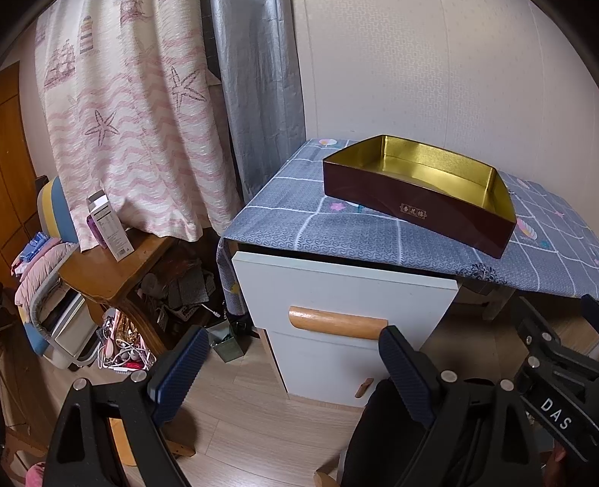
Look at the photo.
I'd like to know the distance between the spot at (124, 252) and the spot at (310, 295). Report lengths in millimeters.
646

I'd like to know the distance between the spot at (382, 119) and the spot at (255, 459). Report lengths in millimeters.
1170

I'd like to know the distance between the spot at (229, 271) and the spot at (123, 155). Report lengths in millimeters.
714

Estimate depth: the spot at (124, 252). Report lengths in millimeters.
581

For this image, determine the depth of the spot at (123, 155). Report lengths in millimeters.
616

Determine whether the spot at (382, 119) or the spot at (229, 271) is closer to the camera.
spot at (229, 271)

